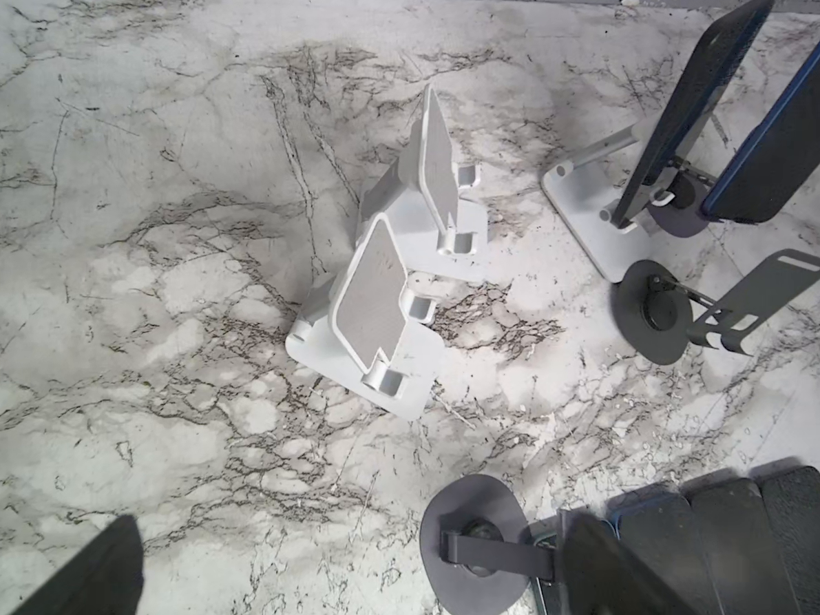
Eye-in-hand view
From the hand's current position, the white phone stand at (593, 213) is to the right.
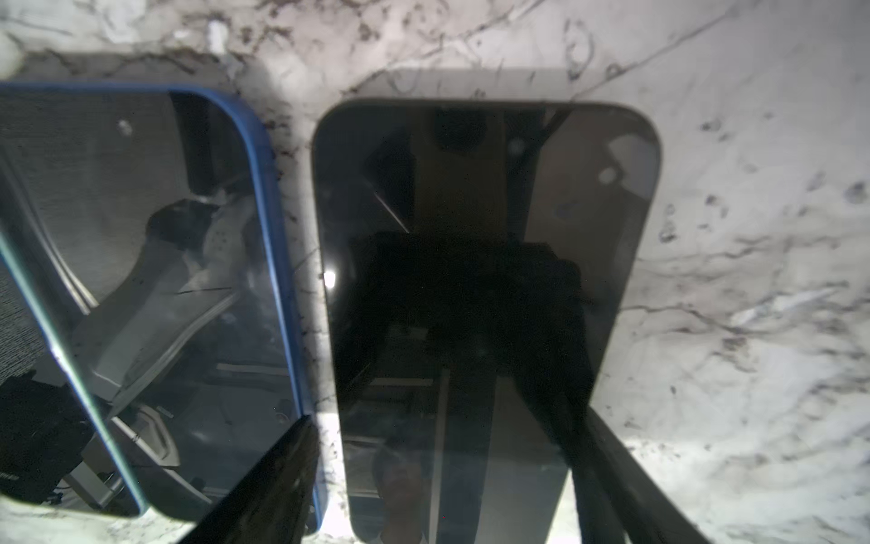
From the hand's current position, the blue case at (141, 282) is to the left.
